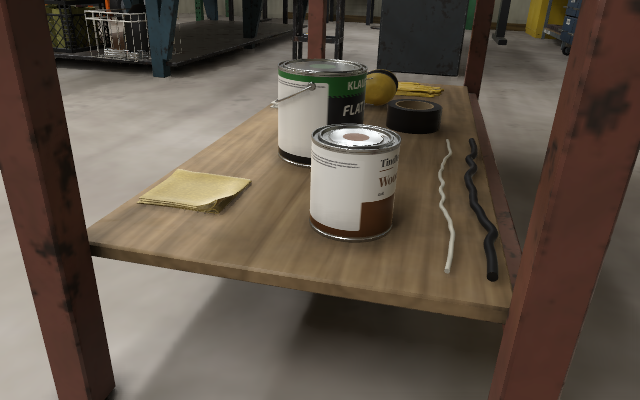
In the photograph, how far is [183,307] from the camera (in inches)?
31.91

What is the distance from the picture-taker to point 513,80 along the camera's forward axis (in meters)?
2.910

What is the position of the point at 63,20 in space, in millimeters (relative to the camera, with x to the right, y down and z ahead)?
(-1448, -1013, 2737)

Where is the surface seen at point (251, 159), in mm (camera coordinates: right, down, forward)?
(-118, -70, 838)

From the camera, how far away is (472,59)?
4.875 ft

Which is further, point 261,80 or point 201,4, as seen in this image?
point 201,4

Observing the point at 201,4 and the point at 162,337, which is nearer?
the point at 162,337

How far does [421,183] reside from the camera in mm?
763

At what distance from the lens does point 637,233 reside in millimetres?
1116

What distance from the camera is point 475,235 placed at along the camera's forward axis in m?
0.610

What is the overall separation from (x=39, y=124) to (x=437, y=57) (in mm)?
2767

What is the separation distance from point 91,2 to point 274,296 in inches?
106.65

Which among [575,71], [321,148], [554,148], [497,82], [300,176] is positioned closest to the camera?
[575,71]

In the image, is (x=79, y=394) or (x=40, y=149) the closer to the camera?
(x=40, y=149)

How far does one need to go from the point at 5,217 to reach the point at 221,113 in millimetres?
1019

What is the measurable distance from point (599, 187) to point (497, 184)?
1.563ft

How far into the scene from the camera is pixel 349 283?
1.654ft

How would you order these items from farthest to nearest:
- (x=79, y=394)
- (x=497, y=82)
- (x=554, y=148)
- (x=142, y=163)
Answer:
(x=497, y=82) → (x=142, y=163) → (x=79, y=394) → (x=554, y=148)

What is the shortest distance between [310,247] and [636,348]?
56.6 centimetres

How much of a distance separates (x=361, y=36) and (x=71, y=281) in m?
4.834

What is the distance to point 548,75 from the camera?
3.123 m

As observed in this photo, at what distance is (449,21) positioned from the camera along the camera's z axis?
9.305 feet

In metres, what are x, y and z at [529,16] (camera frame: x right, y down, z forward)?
(2.563, -2.245, 5.933)
